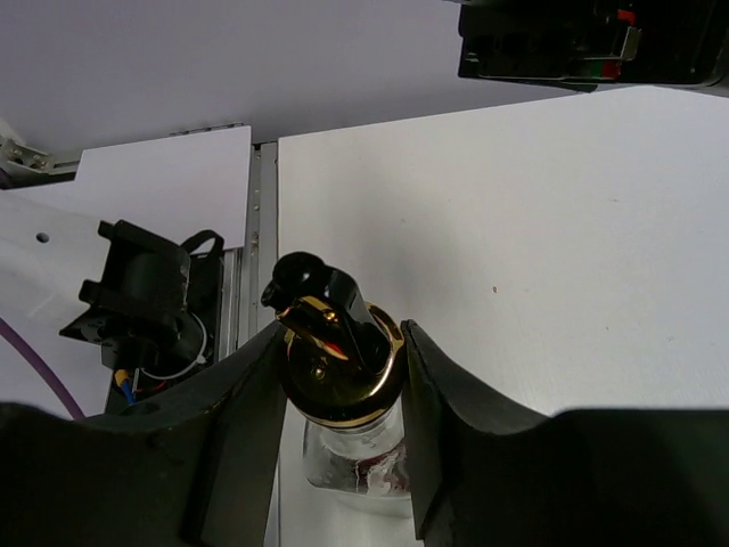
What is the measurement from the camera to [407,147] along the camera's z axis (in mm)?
528

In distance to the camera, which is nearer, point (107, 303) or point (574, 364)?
point (107, 303)

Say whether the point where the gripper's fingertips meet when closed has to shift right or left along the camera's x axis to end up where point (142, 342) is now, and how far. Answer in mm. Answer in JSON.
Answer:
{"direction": "left", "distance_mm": 148}

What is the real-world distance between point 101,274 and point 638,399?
1.346 feet

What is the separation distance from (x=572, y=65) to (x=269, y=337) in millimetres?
136

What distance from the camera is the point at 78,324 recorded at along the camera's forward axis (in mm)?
288

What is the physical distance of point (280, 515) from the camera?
0.07 metres

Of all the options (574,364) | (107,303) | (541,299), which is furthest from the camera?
(541,299)

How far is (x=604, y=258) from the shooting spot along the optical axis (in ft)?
1.40

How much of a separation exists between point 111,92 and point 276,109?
193mm

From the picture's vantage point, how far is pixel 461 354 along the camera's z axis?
393 mm

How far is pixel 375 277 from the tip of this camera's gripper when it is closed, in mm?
294

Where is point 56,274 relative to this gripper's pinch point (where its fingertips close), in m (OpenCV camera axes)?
(-0.177, -0.020, 0.112)

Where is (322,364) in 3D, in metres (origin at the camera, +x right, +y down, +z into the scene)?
(-0.011, 0.022, 0.116)

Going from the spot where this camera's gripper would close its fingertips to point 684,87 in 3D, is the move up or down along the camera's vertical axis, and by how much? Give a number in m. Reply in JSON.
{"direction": "up", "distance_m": 0.076}

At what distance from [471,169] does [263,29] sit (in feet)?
0.90

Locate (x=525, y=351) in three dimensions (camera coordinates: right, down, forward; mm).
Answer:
(140, 62, 389)

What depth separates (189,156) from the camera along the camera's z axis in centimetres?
55.0

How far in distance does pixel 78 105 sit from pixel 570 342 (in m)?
0.60

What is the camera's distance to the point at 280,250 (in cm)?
47.1

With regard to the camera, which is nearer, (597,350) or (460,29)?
(460,29)

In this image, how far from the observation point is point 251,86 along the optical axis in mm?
534

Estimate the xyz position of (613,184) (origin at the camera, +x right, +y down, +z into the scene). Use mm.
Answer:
(265, -103, 471)

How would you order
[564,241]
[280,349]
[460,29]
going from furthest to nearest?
[564,241] → [460,29] → [280,349]

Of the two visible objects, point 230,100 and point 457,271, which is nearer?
point 457,271

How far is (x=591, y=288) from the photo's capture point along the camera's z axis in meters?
0.41

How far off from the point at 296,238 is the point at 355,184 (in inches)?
3.76
